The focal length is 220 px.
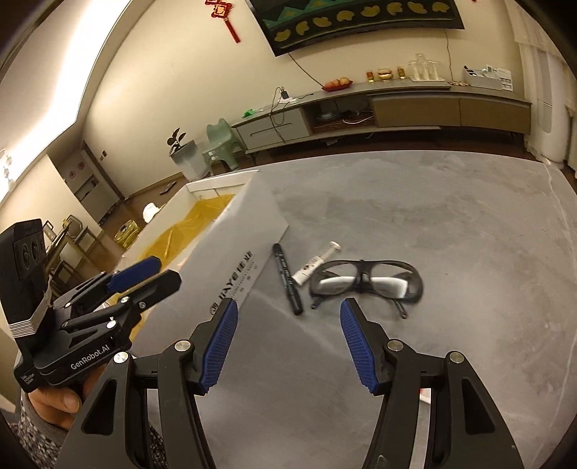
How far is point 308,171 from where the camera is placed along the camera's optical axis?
20.31 inches

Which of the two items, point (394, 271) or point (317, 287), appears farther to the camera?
point (317, 287)

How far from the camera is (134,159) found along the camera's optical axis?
2.975m

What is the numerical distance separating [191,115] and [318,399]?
265.4 centimetres

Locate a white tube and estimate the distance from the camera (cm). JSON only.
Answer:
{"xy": [316, 263], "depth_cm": 30.4}

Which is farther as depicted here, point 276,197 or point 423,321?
point 276,197

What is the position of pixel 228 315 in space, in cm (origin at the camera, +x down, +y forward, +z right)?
(3.5, 10.3, -2.9)

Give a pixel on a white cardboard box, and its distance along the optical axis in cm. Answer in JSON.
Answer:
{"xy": [231, 260], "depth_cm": 28.6}

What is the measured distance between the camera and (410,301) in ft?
0.721

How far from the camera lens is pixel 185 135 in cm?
224.8

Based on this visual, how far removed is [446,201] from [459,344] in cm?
23.0

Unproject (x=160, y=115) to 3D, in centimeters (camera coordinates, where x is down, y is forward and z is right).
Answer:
(-162.7, 210.2, -160.9)

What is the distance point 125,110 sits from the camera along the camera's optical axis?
2.170m

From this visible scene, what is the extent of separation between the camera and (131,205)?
3.492 metres

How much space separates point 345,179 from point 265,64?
5.468ft

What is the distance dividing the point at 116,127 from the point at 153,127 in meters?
1.120

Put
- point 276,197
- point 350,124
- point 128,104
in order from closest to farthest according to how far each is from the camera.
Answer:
1. point 276,197
2. point 350,124
3. point 128,104

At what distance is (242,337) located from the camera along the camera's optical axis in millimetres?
278

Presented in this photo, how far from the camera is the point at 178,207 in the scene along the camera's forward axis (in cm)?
43.0

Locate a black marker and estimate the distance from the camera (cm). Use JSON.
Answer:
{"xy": [287, 278], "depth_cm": 30.4}
